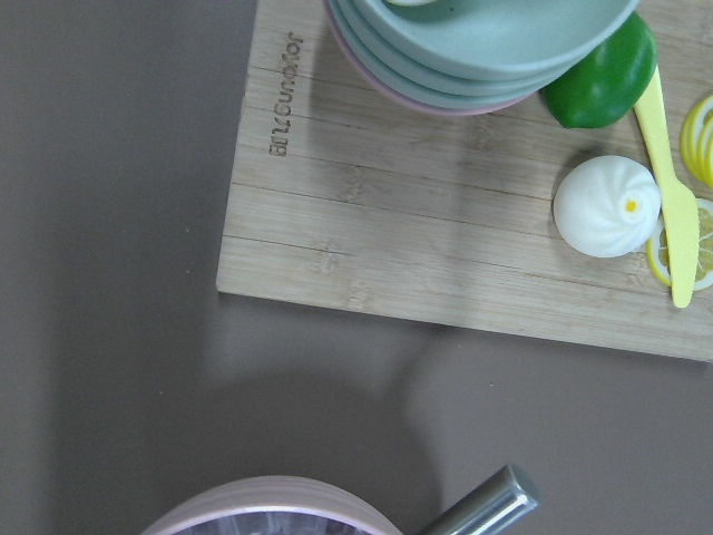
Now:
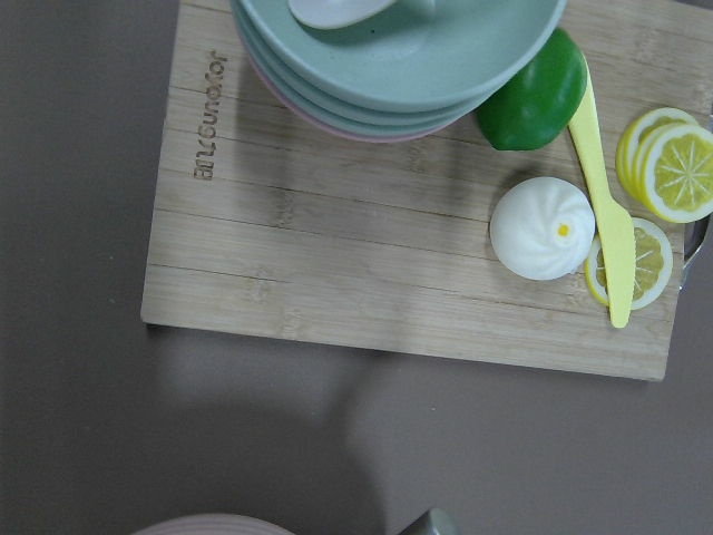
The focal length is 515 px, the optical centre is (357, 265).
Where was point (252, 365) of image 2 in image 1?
[317, 336]
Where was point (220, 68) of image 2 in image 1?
[296, 49]
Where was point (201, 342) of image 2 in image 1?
[270, 313]
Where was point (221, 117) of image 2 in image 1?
[295, 96]
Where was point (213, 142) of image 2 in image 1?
[288, 119]
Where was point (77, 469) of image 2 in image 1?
[151, 431]
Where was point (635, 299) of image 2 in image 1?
[698, 279]
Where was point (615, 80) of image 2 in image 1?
[680, 62]
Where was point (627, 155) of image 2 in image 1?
[692, 136]
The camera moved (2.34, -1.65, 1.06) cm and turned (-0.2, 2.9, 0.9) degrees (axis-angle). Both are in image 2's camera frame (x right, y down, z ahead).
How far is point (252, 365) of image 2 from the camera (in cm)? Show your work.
Same point in image 1: (317, 336)
Lens distortion: small
With the camera's turn undone = (317, 336) rotated by (0.2, -2.9, -0.9) degrees = (292, 335)
Parallax in x = 292 − 252 = 40 px
Pixels from centre = 292 − 357 = -65 px
Depth = (focal length × move right − pixels from centre × move ahead) ÷ parallax = (515 × 2.34 − (-65) × 1.06) ÷ 40 = (1205.1 − (-68.9)) ÷ 40 = 1274 ÷ 40 = 31.9 cm
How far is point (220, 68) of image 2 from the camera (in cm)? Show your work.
Same point in image 1: (296, 49)
Lens distortion: small
With the camera's turn undone = (296, 49) rotated by (0.2, -2.9, -0.9) degrees = (266, 46)
Parallax in x = 266 − 220 = 46 px
Pixels from centre = 266 − 357 = -91 px
Depth = (focal length × move right − pixels from centre × move ahead) ÷ parallax = (515 × 2.34 − (-91) × 1.06) ÷ 46 = (1205.1 − (-96.46)) ÷ 46 = 1301.56 ÷ 46 = 28.3 cm
